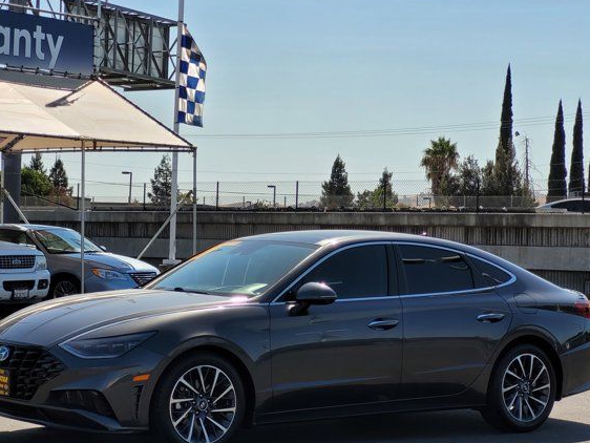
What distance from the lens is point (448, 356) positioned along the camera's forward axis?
26.9 ft

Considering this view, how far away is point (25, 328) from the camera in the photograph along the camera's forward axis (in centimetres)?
728

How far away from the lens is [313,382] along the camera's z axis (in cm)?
756

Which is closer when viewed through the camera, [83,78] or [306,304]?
[306,304]

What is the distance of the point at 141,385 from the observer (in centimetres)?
685

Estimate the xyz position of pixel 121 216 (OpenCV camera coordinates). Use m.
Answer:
(-4.77, -0.13, 29.77)

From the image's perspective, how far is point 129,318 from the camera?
23.2ft

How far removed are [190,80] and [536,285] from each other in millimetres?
16912

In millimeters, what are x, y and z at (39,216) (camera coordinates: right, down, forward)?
(-7552, -140, 32002)

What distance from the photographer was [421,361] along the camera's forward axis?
8.06m

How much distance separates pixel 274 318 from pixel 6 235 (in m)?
12.3

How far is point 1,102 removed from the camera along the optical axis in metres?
17.0

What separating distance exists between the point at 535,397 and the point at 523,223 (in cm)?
1686

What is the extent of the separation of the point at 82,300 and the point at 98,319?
640 mm

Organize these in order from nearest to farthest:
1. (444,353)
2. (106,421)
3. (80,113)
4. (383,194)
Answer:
(106,421) → (444,353) → (80,113) → (383,194)

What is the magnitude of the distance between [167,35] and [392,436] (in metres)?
34.3

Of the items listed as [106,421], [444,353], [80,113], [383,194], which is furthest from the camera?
[383,194]

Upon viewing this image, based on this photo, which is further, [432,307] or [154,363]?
[432,307]

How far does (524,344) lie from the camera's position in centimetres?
867

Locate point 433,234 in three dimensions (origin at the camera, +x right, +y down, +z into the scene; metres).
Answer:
(3.35, 0.32, 26.40)

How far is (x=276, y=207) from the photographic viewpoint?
3259 cm

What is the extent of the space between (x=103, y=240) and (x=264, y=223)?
4763mm

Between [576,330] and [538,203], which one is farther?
[538,203]
